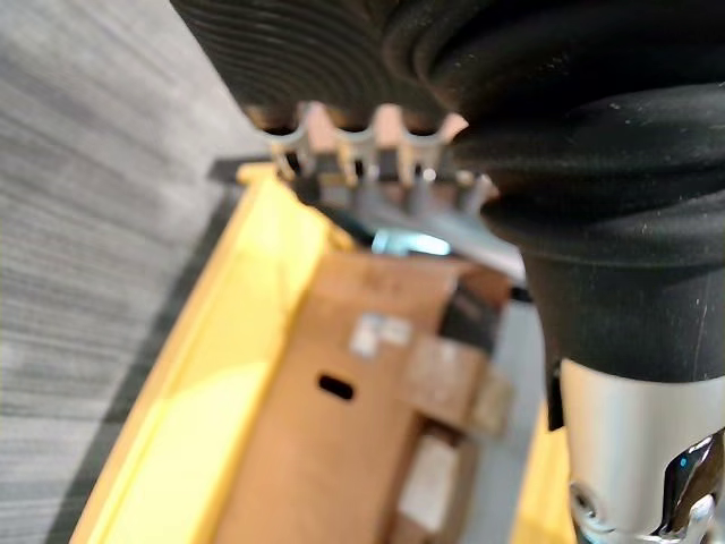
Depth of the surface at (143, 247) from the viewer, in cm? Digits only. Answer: 58.6
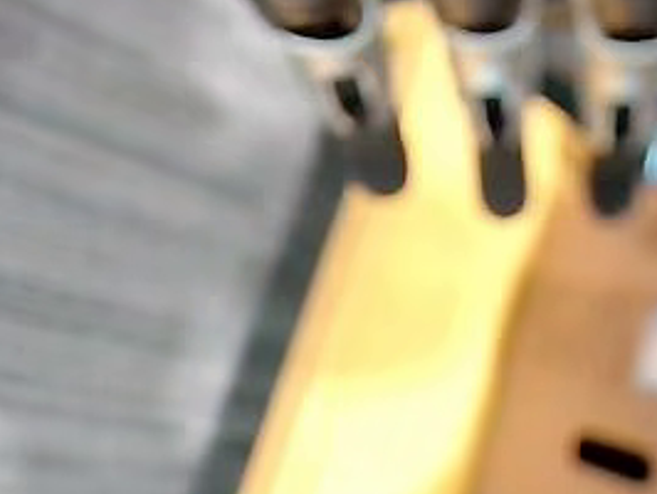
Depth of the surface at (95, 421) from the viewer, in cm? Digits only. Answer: 65.5
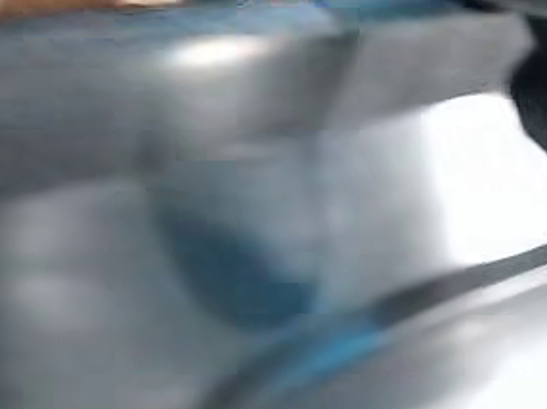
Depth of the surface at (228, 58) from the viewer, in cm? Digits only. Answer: 9.2
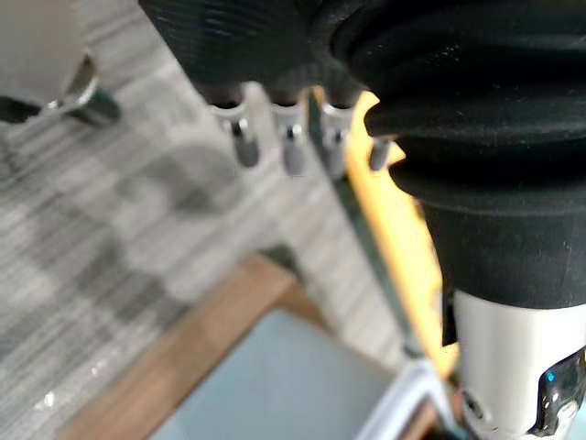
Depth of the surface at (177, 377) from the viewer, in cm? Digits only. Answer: 47.0
